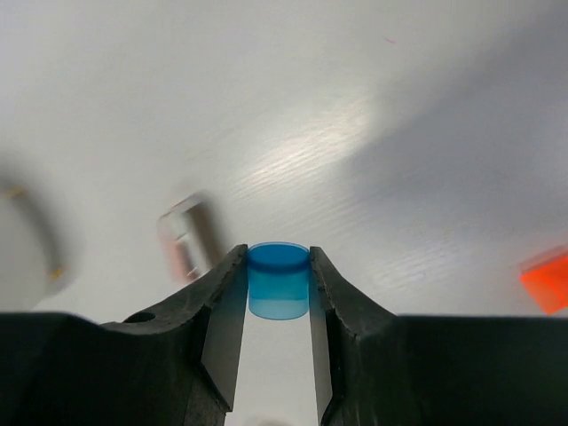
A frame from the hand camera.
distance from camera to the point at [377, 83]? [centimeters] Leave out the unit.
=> 19.9
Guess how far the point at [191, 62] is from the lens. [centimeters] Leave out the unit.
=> 23.1
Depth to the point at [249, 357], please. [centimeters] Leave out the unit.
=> 30.6
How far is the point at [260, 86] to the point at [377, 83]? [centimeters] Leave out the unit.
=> 7.3
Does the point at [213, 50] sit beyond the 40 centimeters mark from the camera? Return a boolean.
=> false
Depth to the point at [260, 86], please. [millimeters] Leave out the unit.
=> 221
